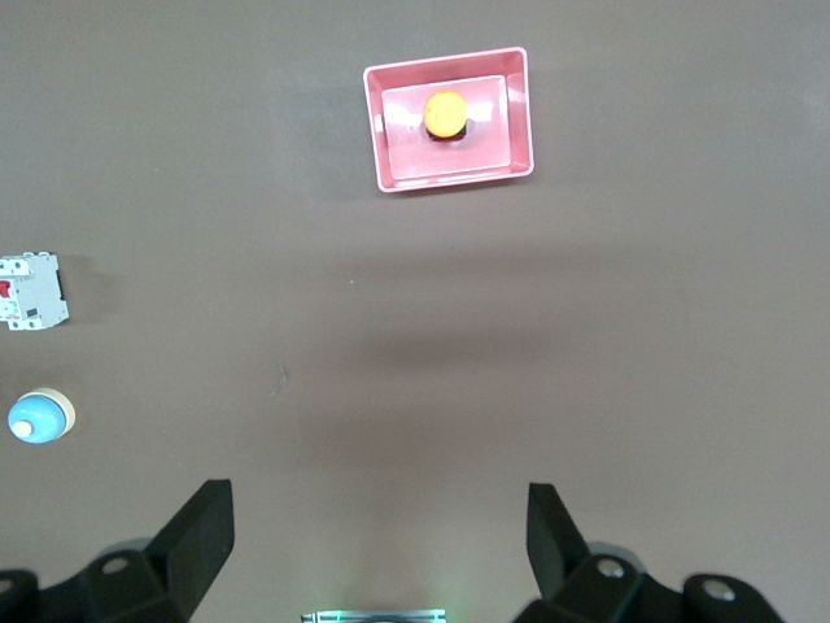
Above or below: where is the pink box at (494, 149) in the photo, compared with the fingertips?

In the photo, the pink box at (494, 149) is above the fingertips.

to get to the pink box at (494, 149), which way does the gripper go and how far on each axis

3.7 inches right, 7.3 inches up and 14.9 inches forward from the fingertips.

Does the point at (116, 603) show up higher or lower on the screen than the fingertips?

In the image, the point at (116, 603) appears lower than the fingertips.

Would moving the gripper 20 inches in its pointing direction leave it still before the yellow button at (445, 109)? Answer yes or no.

No.

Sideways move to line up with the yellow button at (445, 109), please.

Something like 1.5 inches right.

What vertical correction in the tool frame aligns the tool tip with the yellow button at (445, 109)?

For the arm to point straight at the yellow button at (445, 109), its up/down shift in the gripper's frame is 8.0 inches up.

